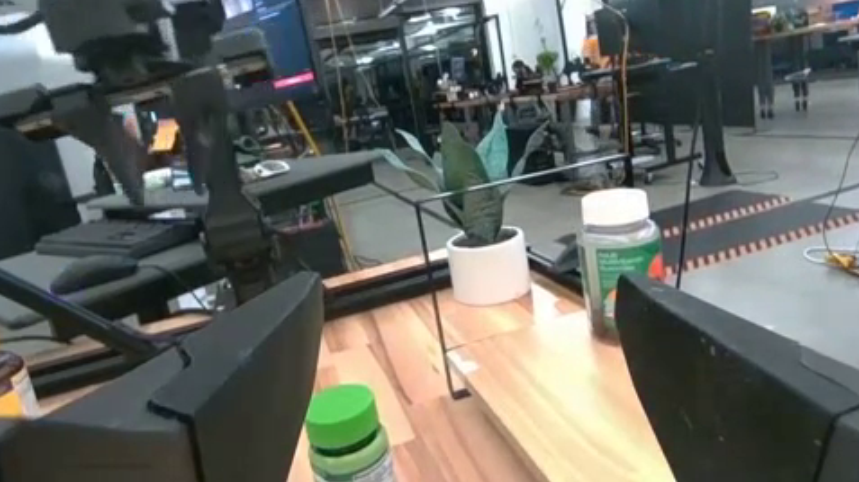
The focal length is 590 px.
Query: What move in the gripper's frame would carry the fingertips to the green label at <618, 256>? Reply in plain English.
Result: Go 13.8 cm to the right, 14.4 cm down and 30.4 cm forward.
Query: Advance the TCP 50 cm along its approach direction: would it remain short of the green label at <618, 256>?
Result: No
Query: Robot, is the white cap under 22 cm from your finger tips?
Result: No
